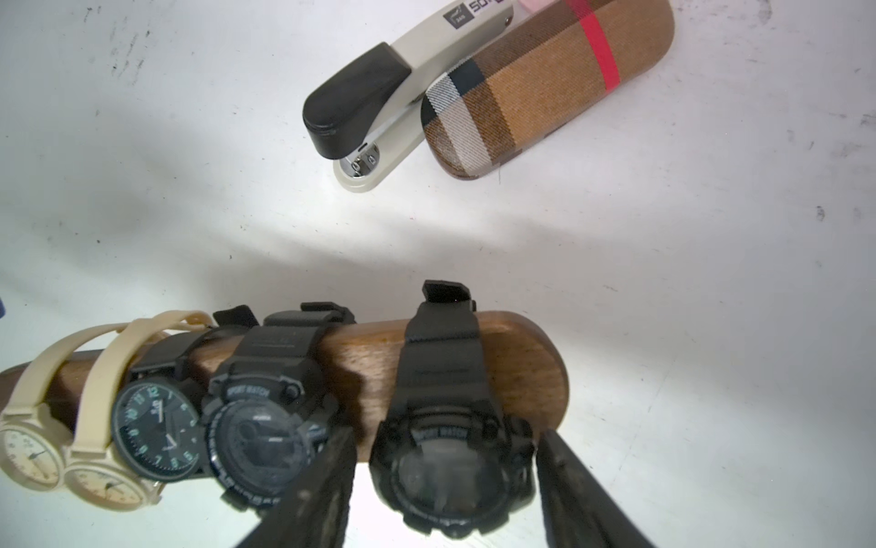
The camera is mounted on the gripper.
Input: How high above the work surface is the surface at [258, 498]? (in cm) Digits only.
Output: 9.5
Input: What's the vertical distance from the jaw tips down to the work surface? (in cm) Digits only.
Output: 9.9
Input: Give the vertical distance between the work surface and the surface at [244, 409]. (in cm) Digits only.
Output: 10.4
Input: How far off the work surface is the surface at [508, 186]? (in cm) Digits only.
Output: 0.0
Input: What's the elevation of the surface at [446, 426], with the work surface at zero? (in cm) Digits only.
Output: 11.0
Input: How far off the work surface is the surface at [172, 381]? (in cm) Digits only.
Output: 10.0
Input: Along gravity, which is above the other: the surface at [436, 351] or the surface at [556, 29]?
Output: surface at [436, 351]
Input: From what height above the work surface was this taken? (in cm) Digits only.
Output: 20.0
